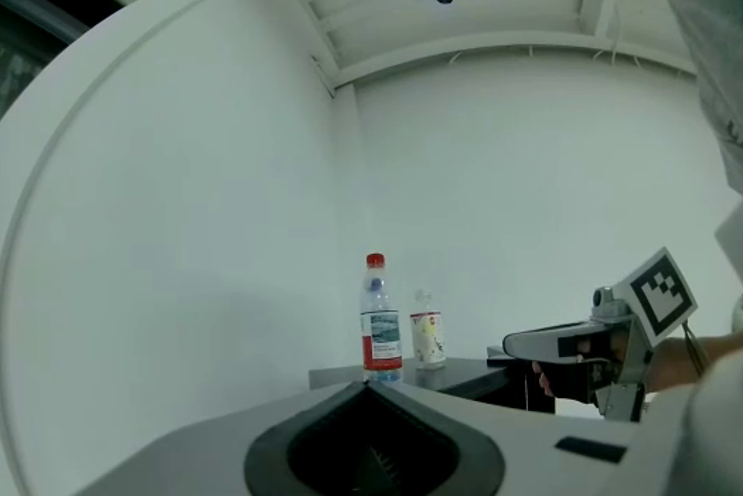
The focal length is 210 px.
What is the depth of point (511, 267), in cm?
74.0
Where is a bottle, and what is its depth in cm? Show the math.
Pixel: (382, 363)
Opposite edges: (361, 318), (398, 316)
Apparent span = sqrt((398 - 361)^2 + (318 - 316)^2) = 37 px
Physical span ≈ 5.8 cm
Distance from the camera = focal length * physical span / apparent span = 210 * 5.8 / 37 = 32.9 cm
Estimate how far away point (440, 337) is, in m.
0.44
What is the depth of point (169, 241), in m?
0.30
